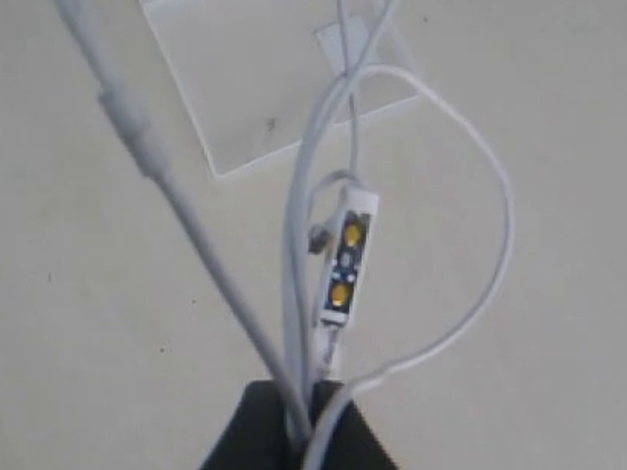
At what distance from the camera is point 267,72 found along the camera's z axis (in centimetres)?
36.7

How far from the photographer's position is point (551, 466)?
338 millimetres

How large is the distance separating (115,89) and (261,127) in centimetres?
7.4

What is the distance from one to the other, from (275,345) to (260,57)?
0.140 meters

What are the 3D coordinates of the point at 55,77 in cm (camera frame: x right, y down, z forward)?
(-12.6, -7.7, 36.4)

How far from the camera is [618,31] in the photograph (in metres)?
0.379

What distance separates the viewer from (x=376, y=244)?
0.354m

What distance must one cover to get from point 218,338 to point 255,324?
0.058ft

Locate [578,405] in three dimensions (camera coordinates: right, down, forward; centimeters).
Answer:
(11.9, 7.6, 34.3)

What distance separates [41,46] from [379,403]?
23.6 cm

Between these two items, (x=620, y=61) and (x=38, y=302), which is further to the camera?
(x=620, y=61)

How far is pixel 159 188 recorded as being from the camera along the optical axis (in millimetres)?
355

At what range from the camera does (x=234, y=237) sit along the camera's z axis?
13.86 inches

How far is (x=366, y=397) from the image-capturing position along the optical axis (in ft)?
1.117

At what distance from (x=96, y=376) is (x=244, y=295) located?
0.247ft

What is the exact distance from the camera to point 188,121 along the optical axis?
0.362m

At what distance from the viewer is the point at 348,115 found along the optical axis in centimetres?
36.4

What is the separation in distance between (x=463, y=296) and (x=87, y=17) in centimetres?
22.8

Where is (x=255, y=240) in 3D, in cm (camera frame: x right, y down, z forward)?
(-2.7, 0.3, 35.2)
